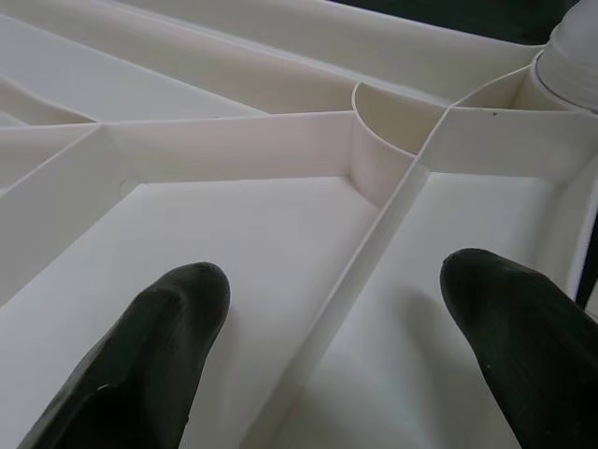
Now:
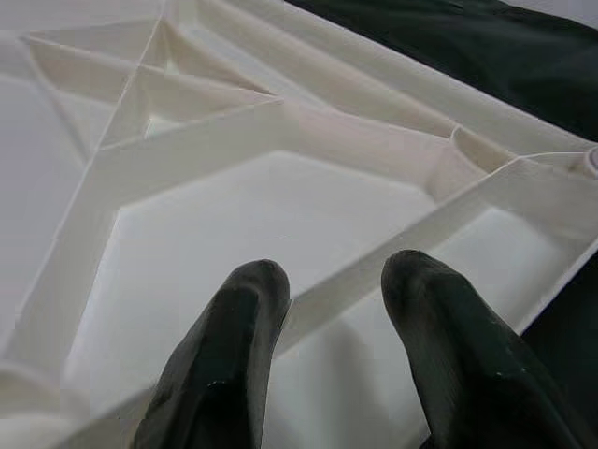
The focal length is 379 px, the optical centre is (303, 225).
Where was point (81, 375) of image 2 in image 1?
out of view
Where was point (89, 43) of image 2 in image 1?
out of view
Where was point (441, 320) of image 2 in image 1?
on the gripper
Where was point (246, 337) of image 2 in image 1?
on the gripper
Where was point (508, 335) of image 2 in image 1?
on the gripper
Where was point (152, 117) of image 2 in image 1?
out of view
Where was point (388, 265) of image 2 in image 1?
on the gripper
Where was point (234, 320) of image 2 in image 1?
on the gripper
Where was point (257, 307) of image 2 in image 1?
on the gripper
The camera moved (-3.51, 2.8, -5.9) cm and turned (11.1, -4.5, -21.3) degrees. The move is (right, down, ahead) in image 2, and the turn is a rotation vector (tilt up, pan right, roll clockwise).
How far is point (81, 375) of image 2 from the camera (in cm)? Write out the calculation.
Same point in image 1: out of view, so can't triangulate
Depth by eye ≈ 12.3 cm
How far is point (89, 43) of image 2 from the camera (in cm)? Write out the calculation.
Same point in image 1: out of view, so can't triangulate
Depth by eye ≈ 25.2 cm
